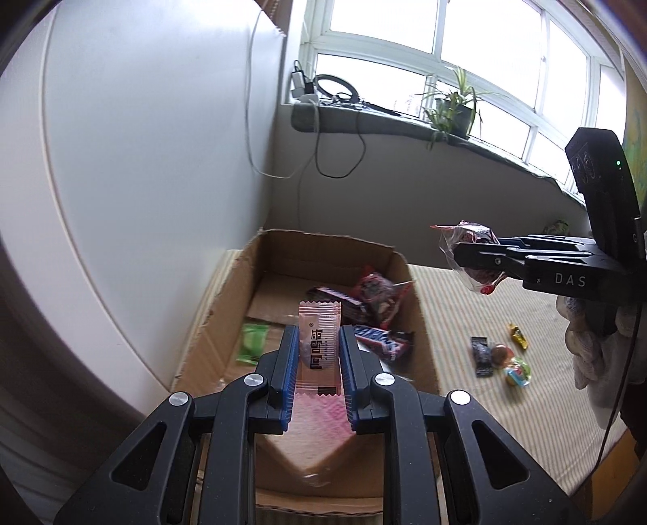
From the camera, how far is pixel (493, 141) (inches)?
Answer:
Roughly 46.5 in from the viewpoint.
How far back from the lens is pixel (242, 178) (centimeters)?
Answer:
39.8 cm, roughly.
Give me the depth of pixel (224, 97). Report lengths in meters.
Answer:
I'd say 0.241 m.
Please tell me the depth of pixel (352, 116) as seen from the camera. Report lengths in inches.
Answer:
The depth is 22.2 in.
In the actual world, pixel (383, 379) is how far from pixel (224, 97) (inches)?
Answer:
Around 13.1 in.
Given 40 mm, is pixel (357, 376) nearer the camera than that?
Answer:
nope
